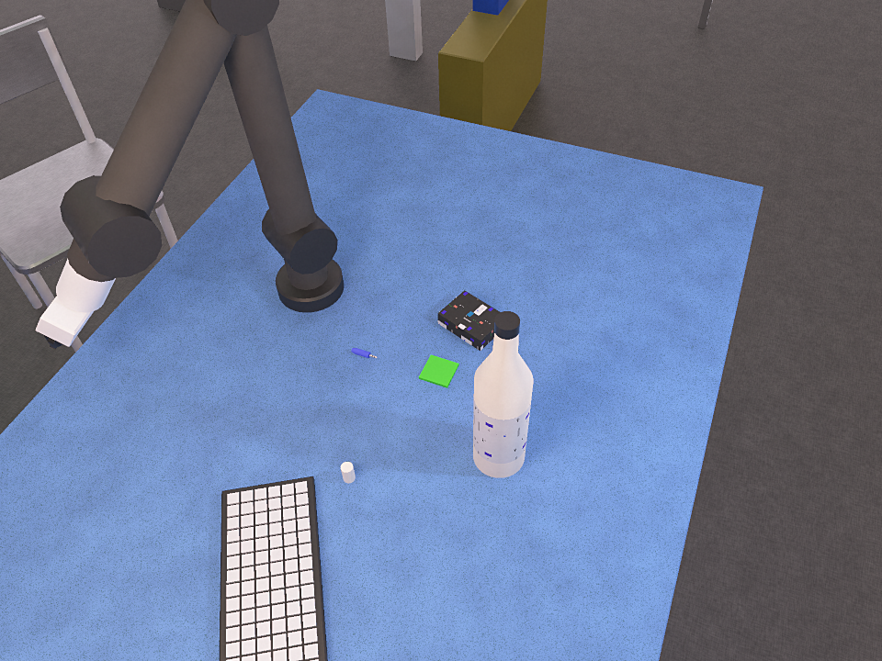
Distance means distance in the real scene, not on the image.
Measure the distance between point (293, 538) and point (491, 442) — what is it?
296mm

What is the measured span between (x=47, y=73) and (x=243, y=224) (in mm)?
1124

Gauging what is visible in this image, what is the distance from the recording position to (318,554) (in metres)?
1.017

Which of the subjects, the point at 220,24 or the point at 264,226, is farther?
the point at 264,226

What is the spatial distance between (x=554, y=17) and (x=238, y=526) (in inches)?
129.93

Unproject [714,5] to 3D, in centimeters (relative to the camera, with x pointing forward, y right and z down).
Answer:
(373.9, 133.8, -159.4)

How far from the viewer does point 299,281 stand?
4.227 ft

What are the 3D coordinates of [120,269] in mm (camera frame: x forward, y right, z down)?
(925, -388, -74)

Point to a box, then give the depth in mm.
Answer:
[469,319], 1259 mm

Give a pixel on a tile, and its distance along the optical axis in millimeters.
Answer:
(438, 371), 1220 millimeters

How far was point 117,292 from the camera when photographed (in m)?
2.565

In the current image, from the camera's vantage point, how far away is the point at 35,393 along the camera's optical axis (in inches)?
90.51

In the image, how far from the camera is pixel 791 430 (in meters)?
2.152

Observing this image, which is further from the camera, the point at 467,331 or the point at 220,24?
the point at 467,331

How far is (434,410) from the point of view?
1.177 m

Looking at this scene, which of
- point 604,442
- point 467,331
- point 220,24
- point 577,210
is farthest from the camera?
point 577,210

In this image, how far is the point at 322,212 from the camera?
1.485 meters

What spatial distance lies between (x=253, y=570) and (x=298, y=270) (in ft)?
1.551

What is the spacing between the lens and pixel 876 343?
2345mm
